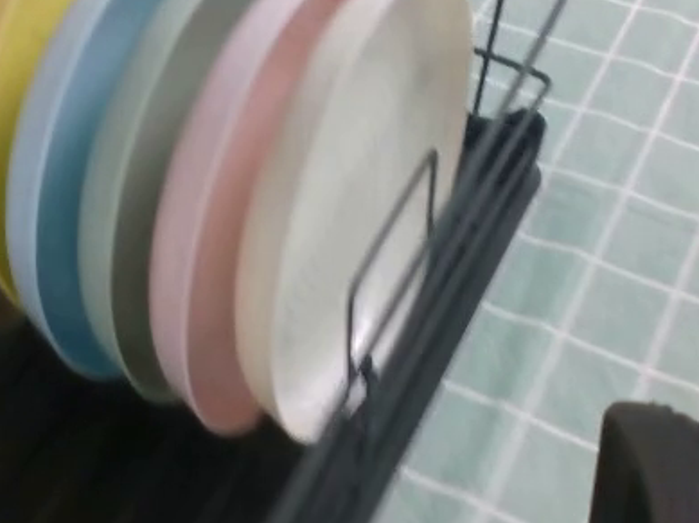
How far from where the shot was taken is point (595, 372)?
45.9cm

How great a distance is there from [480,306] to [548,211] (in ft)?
0.21

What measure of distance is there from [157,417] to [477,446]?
0.426 ft

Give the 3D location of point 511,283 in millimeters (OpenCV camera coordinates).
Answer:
(71, 10, 488)

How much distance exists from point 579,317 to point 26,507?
0.797 feet

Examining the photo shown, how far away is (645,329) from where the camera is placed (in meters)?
0.47

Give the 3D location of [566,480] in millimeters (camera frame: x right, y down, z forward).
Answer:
(84, 85, 434)

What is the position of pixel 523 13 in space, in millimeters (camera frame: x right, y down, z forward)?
(92, -132, 590)

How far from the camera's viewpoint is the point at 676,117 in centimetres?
54.1

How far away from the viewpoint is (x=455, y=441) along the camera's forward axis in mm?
444

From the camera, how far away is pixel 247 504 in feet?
1.37

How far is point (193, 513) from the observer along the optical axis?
1.373 ft

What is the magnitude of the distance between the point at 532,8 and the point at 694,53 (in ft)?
0.28

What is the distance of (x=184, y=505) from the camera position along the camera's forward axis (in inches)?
16.55

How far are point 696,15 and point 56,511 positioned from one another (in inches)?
15.90

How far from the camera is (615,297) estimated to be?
0.48m

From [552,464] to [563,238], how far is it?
0.11m

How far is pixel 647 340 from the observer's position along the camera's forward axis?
46.8cm
